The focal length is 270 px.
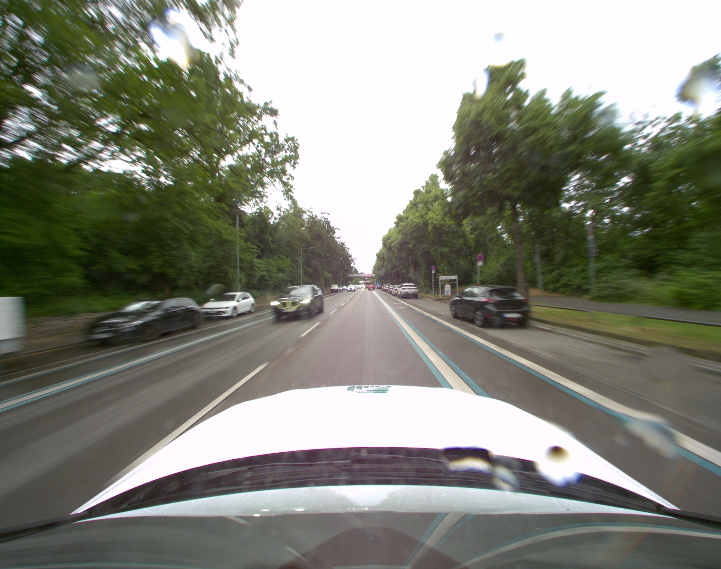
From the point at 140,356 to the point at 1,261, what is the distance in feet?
24.5

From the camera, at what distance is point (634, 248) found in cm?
1735

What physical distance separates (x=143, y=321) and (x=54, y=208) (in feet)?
18.2

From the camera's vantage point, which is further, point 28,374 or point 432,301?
point 432,301

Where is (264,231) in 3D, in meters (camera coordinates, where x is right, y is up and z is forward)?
(-13.20, 6.60, 35.18)

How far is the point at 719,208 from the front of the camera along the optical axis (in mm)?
13392

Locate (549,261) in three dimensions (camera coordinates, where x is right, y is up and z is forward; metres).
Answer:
(16.80, 1.89, 24.60)

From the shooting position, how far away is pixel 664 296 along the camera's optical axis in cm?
1075

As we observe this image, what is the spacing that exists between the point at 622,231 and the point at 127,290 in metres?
33.0

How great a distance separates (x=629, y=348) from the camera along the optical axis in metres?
5.79

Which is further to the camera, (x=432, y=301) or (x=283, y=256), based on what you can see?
(x=283, y=256)

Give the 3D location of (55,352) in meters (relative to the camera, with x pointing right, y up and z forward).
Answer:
(-8.99, -1.98, 7.83)

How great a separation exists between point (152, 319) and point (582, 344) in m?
12.8

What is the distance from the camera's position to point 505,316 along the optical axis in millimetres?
8798

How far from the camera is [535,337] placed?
294 inches

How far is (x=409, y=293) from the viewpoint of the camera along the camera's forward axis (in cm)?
2858

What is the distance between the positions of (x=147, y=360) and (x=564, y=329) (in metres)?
11.1

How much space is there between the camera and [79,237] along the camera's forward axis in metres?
9.95

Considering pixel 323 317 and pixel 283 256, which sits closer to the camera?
pixel 323 317

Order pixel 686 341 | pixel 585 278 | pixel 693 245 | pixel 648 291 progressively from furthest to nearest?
pixel 585 278
pixel 693 245
pixel 648 291
pixel 686 341

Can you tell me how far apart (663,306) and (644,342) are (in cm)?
685

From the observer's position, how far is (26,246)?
8.34 meters

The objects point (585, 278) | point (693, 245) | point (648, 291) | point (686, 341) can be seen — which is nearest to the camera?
point (686, 341)
